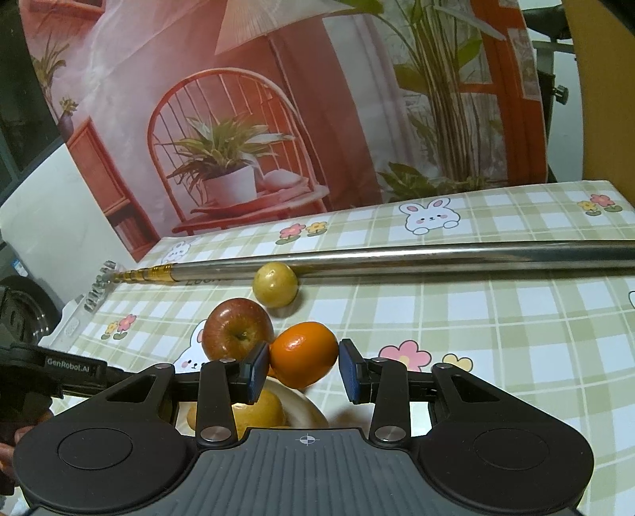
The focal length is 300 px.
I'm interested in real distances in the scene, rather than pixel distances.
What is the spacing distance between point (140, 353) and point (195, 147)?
1.642 ft

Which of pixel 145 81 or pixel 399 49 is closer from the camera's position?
pixel 399 49

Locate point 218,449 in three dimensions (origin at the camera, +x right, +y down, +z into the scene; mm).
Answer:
(-18, 36, 53)

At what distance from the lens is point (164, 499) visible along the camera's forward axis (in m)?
0.035

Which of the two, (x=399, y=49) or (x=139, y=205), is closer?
(x=399, y=49)

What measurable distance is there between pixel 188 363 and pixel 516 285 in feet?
1.118

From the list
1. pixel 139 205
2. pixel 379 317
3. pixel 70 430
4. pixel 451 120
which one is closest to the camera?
pixel 70 430

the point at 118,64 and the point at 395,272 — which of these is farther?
the point at 118,64

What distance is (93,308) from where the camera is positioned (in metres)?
0.588

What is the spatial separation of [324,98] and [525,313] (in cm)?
51.0

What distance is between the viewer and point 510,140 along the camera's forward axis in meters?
0.441

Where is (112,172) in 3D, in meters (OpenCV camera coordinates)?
(-0.574, -0.316, 0.710)

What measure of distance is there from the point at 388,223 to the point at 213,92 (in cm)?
47.2

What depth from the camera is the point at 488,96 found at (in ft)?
1.329

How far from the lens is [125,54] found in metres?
0.466

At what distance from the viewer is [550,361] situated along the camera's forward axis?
0.159 metres

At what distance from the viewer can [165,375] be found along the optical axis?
80 millimetres

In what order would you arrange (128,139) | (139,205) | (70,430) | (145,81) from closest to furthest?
1. (70,430)
2. (145,81)
3. (128,139)
4. (139,205)

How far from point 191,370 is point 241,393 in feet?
0.739

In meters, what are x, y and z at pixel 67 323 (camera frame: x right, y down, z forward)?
(-1.020, 0.192, 0.963)

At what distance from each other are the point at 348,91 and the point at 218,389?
573mm

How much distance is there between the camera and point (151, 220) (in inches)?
31.87

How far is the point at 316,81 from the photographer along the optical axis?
0.483 m
